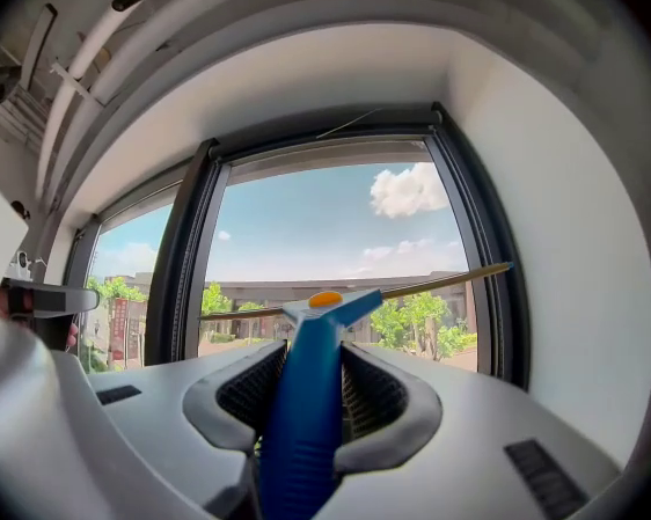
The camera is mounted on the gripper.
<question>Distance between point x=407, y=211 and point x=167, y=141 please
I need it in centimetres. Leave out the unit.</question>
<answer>101.0</answer>
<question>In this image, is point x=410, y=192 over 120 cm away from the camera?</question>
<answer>no</answer>
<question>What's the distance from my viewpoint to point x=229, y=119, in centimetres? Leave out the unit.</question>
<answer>47.2</answer>
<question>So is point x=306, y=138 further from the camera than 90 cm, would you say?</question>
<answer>no</answer>
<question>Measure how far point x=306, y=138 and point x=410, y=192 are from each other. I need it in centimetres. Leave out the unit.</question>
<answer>39.4</answer>
